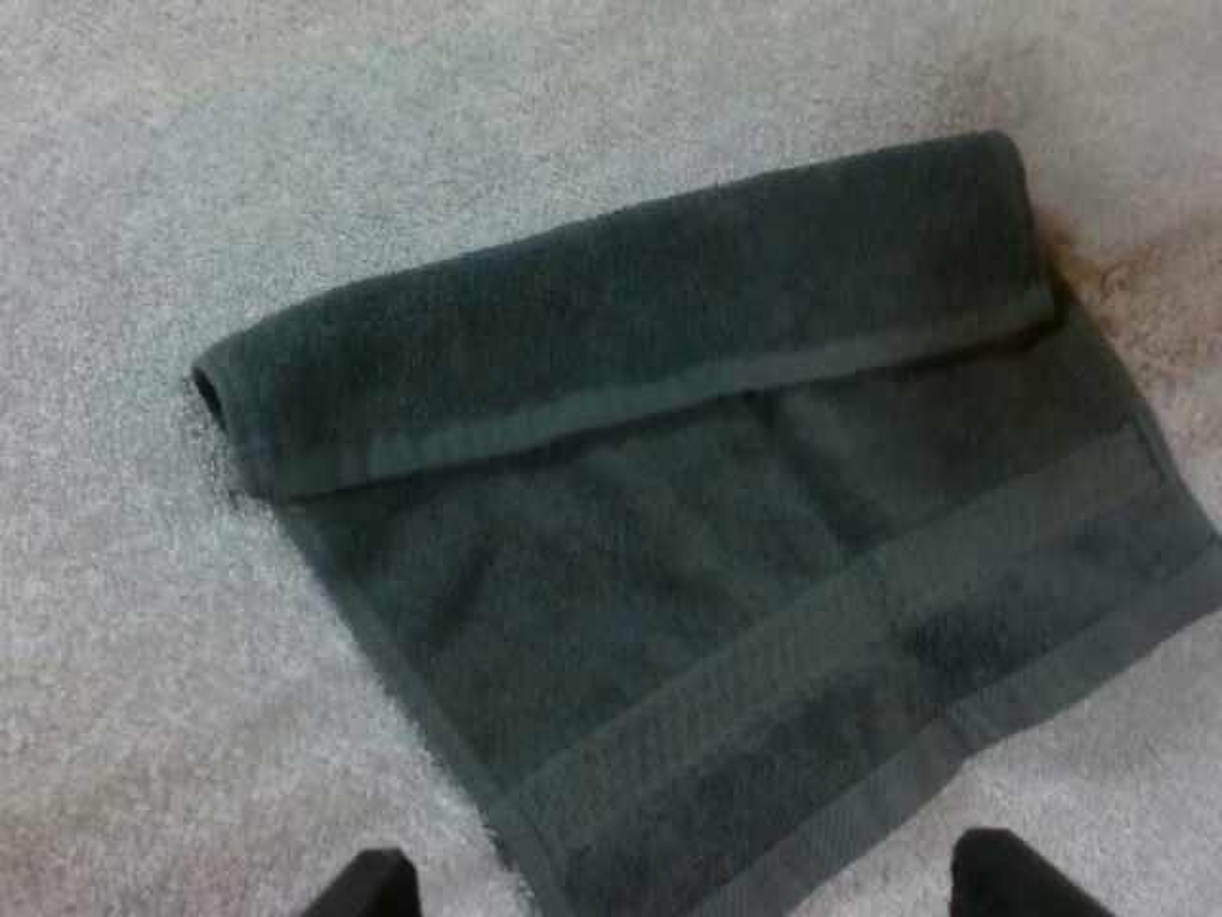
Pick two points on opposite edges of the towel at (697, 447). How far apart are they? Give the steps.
Real size ≈ 17.9 cm
Edge pixels: (582, 224), (894, 826)
Size in the image = √((894 - 582)² + (826 - 224)²) = 678 px
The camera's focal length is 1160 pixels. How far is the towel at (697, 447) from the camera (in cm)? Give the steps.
Depth = focal length · real size / size in the image = 1160 · 17.9 / 678 = 30.6 cm
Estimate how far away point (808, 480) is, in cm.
32.8
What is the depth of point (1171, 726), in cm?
36.9
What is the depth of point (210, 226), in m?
0.284
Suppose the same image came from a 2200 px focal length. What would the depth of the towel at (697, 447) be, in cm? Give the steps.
Depth = focal length · real size / size in the image = 2200 · 17.9 / 678 = 58.1 cm
